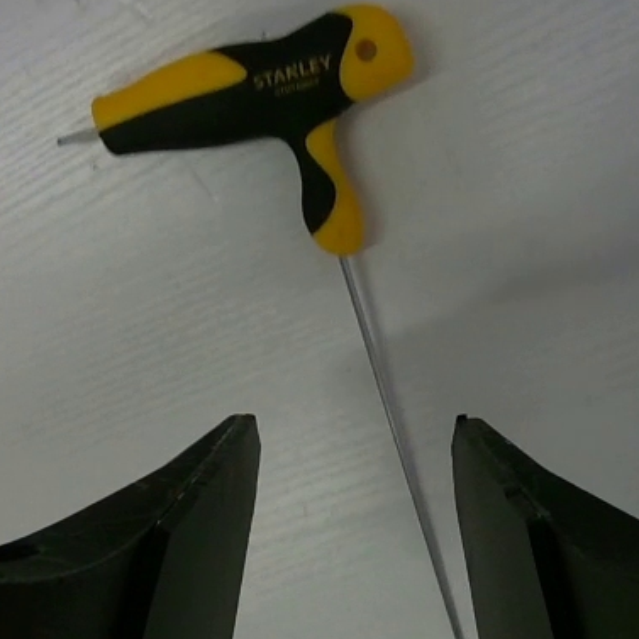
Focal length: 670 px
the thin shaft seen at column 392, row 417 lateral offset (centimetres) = right: 1
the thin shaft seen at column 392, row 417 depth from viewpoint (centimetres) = 19
